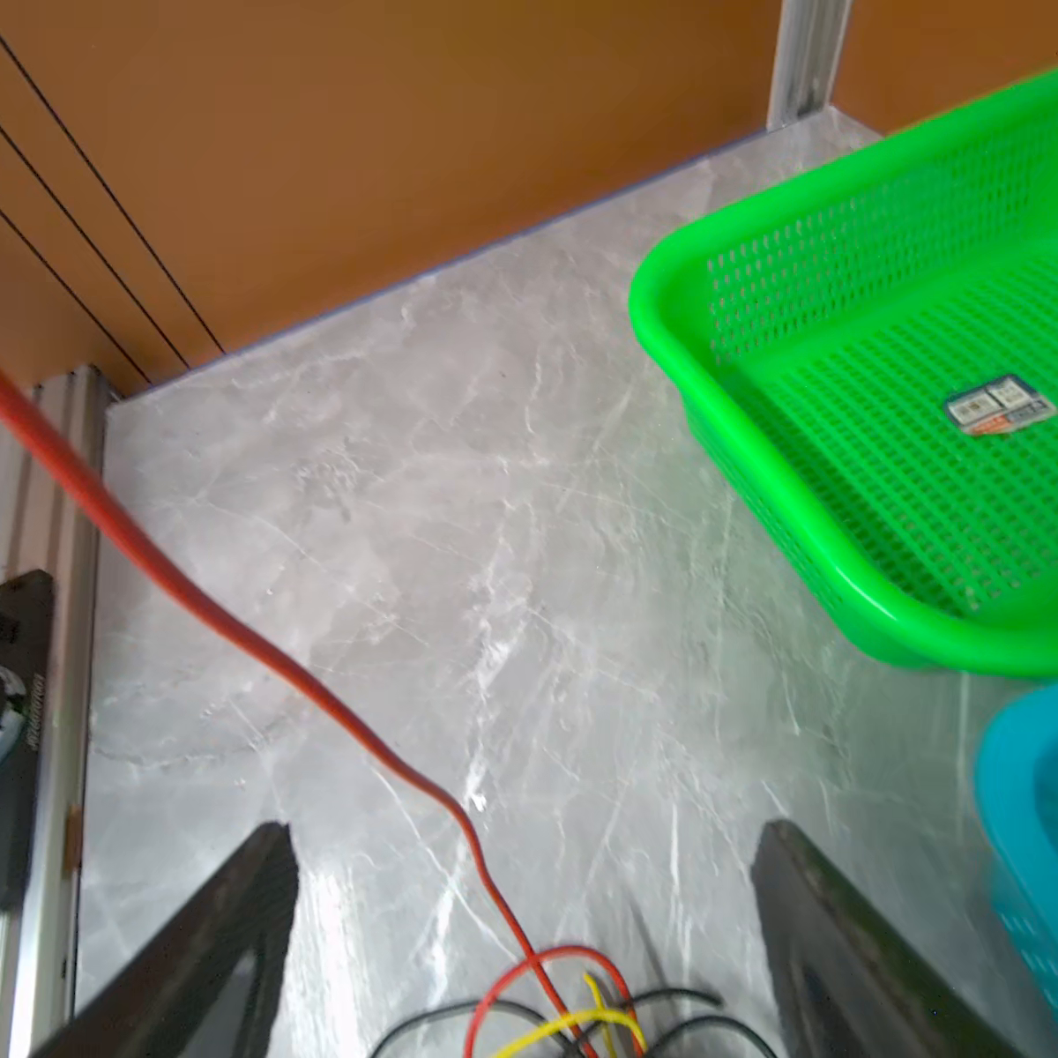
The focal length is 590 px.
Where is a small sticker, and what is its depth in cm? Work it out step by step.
Position in the image: (1003, 406)
Endpoints: (955, 424), (1039, 392)
Size in pixels = √((1039 - 955)² + (424 - 392)²) = 90 px
Actual size ≈ 5.5 cm
Depth = focal length × actual size / size in pixels = 590 × 5.5 / 90 = 36.1 cm
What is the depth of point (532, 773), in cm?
29.1
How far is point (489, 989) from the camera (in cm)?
24.8
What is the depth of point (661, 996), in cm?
23.6
